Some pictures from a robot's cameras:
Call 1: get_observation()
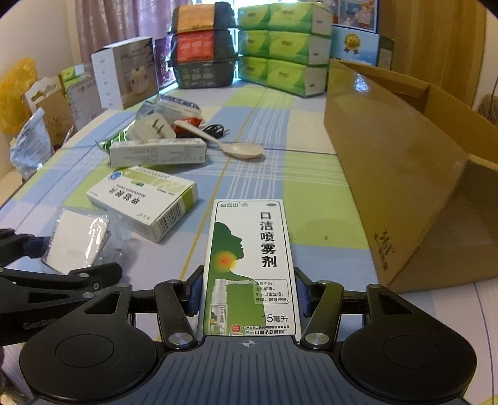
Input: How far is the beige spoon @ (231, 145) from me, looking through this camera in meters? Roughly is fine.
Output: Around 0.33 metres.
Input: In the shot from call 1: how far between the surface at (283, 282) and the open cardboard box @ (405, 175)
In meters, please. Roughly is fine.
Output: About 0.11 metres apart.
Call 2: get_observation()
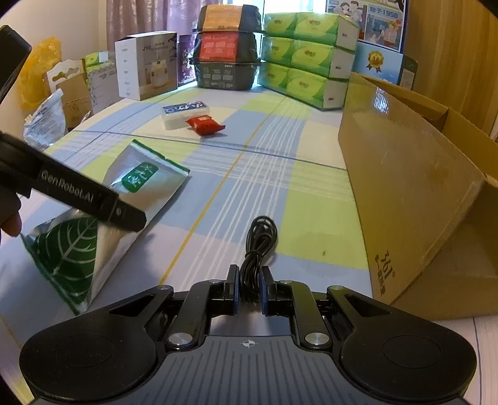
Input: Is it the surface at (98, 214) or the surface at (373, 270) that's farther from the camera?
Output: That's the surface at (373, 270).
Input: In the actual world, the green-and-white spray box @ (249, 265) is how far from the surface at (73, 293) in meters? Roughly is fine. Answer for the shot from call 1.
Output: Around 0.10 metres.
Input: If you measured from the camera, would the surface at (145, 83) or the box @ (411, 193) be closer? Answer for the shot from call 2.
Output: Closer: the box @ (411, 193)
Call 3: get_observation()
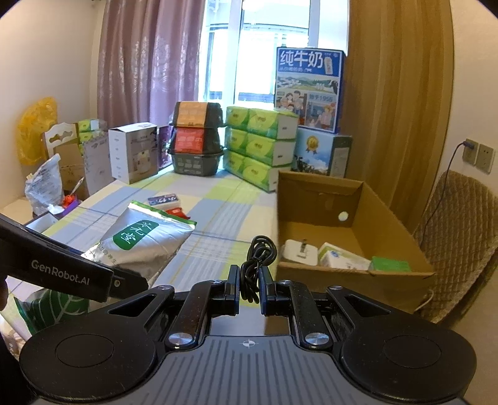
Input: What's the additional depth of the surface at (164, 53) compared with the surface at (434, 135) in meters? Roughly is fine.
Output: Approximately 0.67 metres.
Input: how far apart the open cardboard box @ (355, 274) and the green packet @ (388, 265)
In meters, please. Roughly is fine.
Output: Straight line: 0.07 metres.
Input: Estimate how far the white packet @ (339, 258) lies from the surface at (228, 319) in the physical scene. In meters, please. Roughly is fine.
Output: About 0.20 metres.
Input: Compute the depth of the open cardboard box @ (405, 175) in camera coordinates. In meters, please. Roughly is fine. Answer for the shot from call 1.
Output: It's roughly 0.14 metres from the lens.
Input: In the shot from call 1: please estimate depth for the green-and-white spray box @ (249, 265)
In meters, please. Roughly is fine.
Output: Close to 0.13 metres.
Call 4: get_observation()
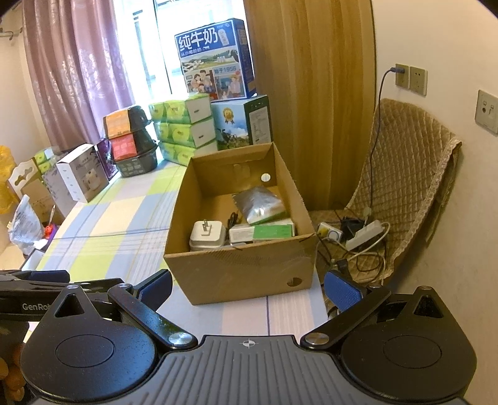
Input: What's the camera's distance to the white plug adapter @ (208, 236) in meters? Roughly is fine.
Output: It's 0.42 metres away.
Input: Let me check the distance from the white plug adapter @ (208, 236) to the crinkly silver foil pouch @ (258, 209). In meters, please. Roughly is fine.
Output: It's about 0.12 metres.
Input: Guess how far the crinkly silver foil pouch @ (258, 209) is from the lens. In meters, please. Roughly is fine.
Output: Roughly 0.48 metres from the viewpoint.
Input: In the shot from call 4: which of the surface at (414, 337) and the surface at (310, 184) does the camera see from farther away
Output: The surface at (310, 184) is further.
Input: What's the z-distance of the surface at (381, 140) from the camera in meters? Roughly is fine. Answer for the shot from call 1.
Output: It's 0.17 metres away.
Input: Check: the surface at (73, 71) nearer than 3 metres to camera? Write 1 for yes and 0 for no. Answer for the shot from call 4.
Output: 1
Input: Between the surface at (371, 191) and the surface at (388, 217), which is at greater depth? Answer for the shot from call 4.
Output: The surface at (371, 191) lies farther out.
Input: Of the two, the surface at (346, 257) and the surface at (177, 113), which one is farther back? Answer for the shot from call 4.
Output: The farther one is the surface at (346, 257).
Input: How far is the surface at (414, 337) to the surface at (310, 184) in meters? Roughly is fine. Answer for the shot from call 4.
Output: Somewhere around 1.04 metres.
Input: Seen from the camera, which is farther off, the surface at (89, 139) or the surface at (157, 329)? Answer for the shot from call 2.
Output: That would be the surface at (89, 139).
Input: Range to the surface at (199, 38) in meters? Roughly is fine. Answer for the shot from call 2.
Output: 0.50 metres or so.
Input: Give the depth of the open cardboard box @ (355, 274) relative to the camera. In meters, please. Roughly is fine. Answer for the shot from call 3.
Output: Its depth is about 0.23 metres.
